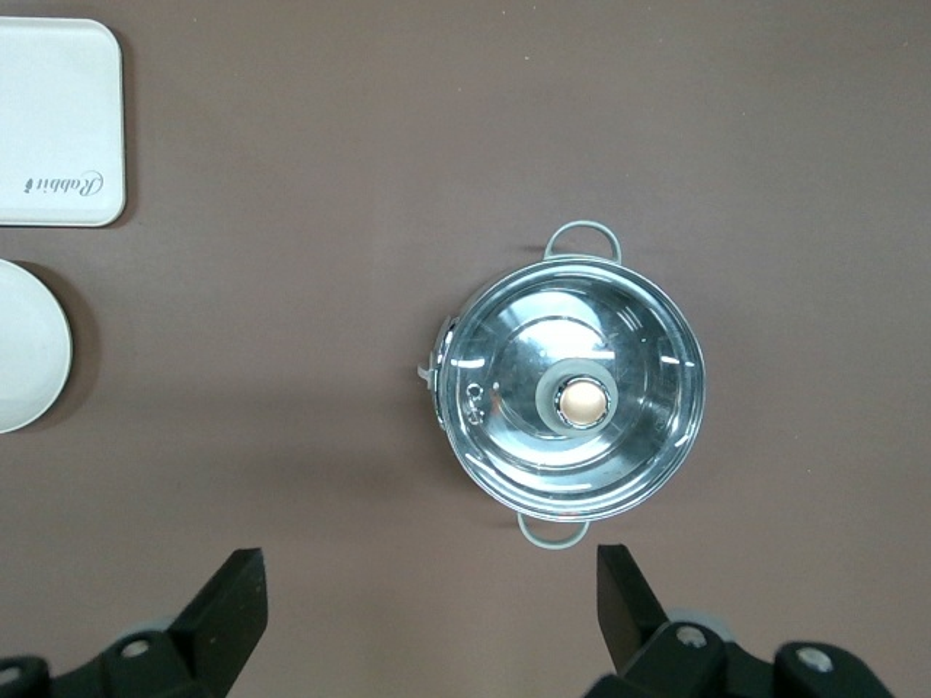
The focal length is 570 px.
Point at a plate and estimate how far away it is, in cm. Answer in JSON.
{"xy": [26, 348], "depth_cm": 63.3}
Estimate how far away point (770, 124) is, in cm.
61.6
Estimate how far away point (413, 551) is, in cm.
65.8
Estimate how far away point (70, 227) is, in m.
0.628
